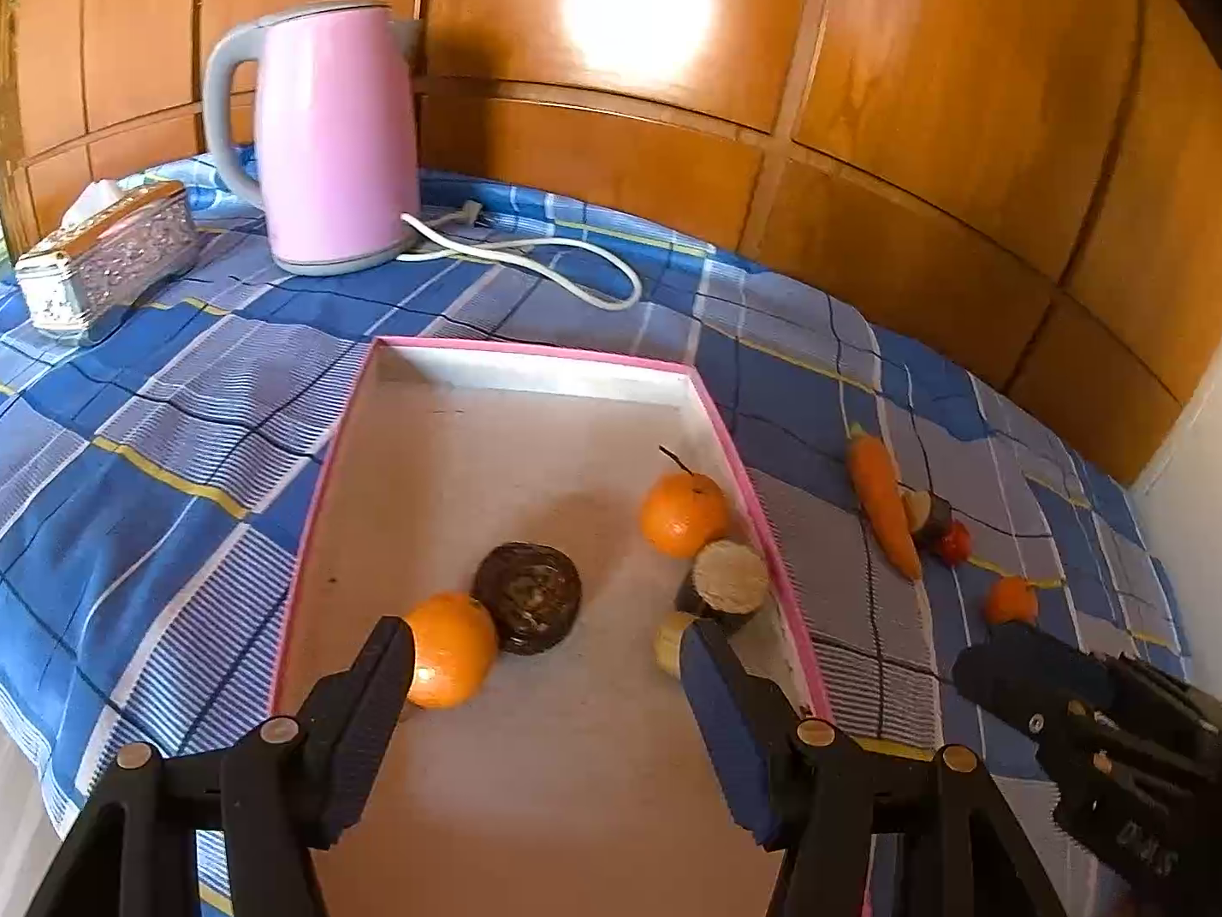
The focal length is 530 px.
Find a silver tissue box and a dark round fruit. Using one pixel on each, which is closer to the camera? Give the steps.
Silver tissue box: at (123, 259), depth ~ 32.2 cm
Dark round fruit: at (528, 587), depth ~ 18.8 cm
Comparison: 18.8 < 32.2
Answer: dark round fruit
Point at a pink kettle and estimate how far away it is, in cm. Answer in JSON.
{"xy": [333, 97], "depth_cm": 29.8}
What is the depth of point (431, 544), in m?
0.222
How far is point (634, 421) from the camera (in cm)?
29.8
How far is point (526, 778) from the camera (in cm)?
16.1
